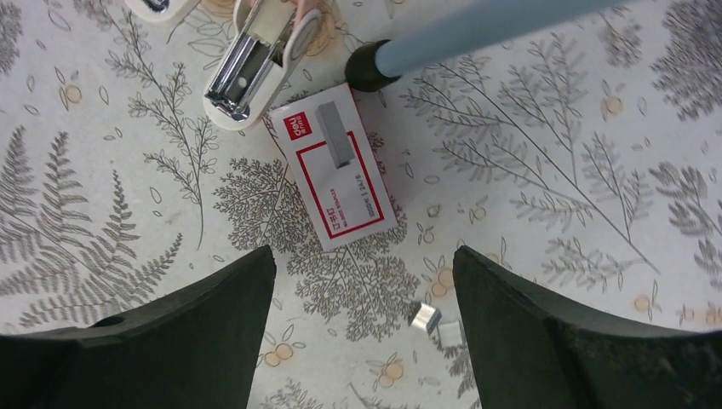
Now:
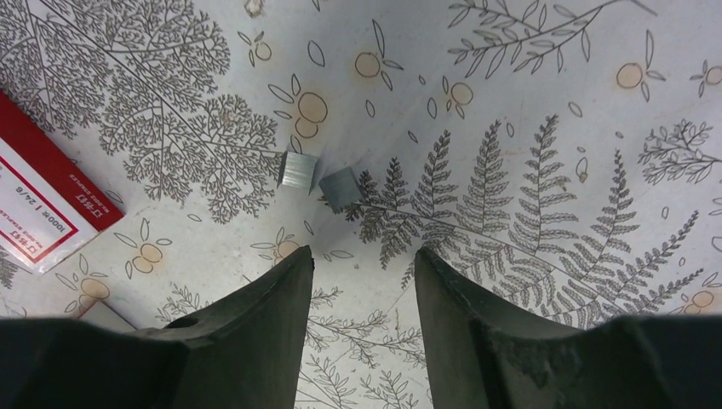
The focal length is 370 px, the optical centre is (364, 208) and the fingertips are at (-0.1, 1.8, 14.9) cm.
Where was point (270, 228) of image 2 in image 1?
[386, 351]
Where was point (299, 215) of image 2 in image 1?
[412, 347]
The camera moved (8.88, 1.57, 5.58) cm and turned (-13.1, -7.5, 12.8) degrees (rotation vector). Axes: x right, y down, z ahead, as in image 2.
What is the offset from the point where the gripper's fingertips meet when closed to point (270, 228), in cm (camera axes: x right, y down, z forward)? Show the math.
Match in image 1: (386, 351)
Lens distortion: small
With the camera's turn undone = (386, 351) rotated by (13.1, 7.5, -12.8) degrees = (453, 249)
Parallax in x = 453 − 270 = 183 px
Pixels from centre = 453 − 364 = 89 px
Depth = (focal length × move right − pixels from centre × move ahead) ÷ parallax = (370 × 8.88 − 89 × 5.58) ÷ 183 = (3285.6 − 496.62) ÷ 183 = 2788.98 ÷ 183 = 15.2 cm
Right of the camera = (x − centre x) × depth ÷ focal length = (270 − 364) × 15.2 ÷ 370 = -3.9 cm
Down from the camera = (y − centre y) × depth ÷ focal length = (228 − 208) × 15.2 ÷ 370 = 0.8 cm
Offset = (right, down, depth) − fingertips = (-3.9, 0.8, 15.2) − (-0.1, 1.8, 14.9) = (-3.8, -1.0, 0.3) cm
Between the fingers? maybe
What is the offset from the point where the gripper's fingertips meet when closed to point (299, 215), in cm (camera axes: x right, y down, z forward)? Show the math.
Match in image 1: (412, 347)
Lens distortion: small
With the camera's turn undone = (412, 347) rotated by (13.1, 7.5, -12.8) degrees = (478, 241)
Parallax in x = 478 − 299 = 179 px
Pixels from centre = 478 − 364 = 114 px
Depth = (focal length × move right − pixels from centre × move ahead) ÷ parallax = (370 × 8.88 − 114 × 5.58) ÷ 179 = (3285.6 − 636.12) ÷ 179 = 2649.48 ÷ 179 = 14.8 cm
Right of the camera = (x − centre x) × depth ÷ focal length = (299 − 364) × 14.8 ÷ 370 = -2.6 cm
Down from the camera = (y − centre y) × depth ÷ focal length = (215 − 208) × 14.8 ÷ 370 = 0.3 cm
Offset = (right, down, depth) − fingertips = (-2.6, 0.3, 14.8) − (-0.1, 1.8, 14.9) = (-2.5, -1.5, -0.1) cm
Between the fingers? maybe
